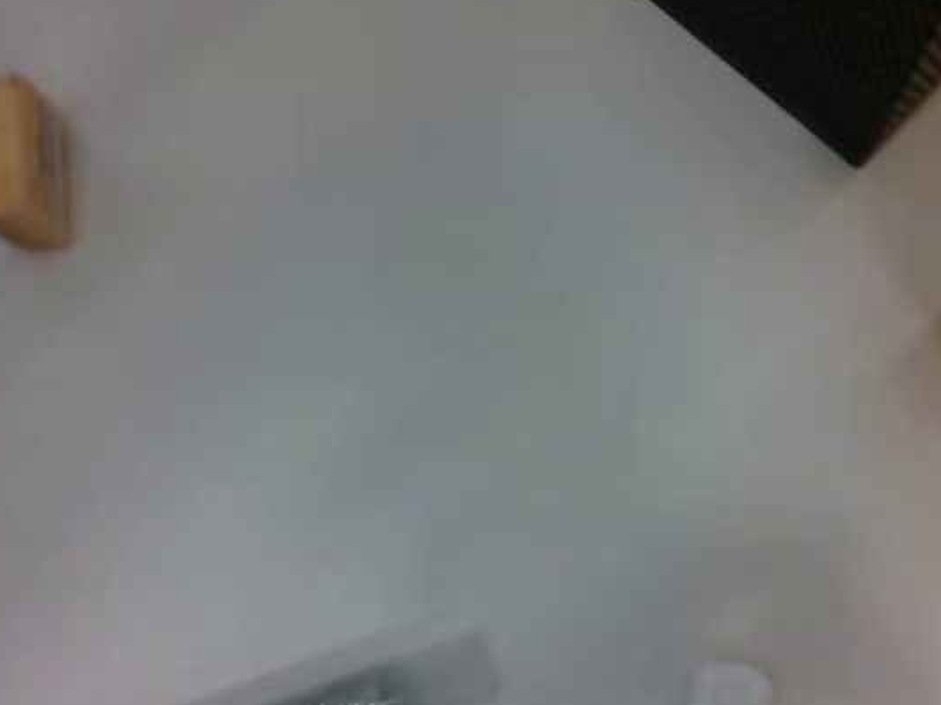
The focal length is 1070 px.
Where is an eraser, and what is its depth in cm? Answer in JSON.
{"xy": [25, 162], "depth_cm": 22.5}
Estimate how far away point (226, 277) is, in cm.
24.1
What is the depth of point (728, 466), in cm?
22.4
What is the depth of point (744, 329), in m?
0.229
